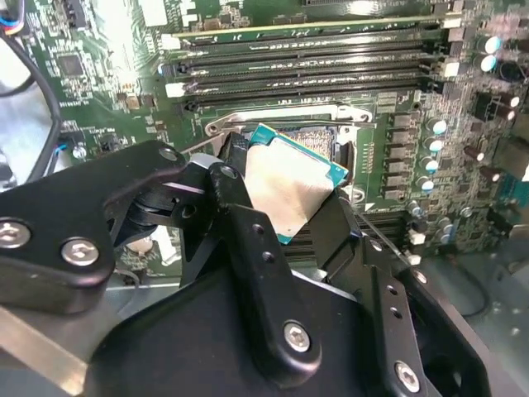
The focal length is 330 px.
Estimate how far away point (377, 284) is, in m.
0.09
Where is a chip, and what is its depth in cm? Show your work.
Pixel: (70, 65)
Edge pixels: (67, 56), (73, 75)
Size in pixels = sqrt((73 - 67)^2 + (75 - 56)^2) = 20 px
Actual size: about 1.1 cm
Distance = focal length * actual size / size in pixels = 330 * 1.1 / 20 = 18.2 cm
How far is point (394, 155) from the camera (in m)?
0.21
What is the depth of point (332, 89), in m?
0.19
